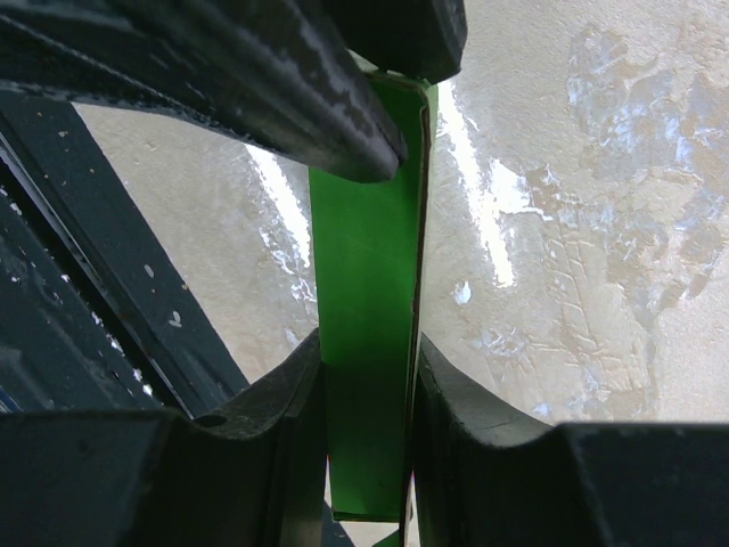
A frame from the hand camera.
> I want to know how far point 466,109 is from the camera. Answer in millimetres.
170mm
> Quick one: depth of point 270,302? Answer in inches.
7.7in
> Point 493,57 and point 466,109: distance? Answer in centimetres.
2.0cm
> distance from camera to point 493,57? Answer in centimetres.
16.4cm
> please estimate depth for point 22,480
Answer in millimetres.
31mm
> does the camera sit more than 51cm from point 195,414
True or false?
false
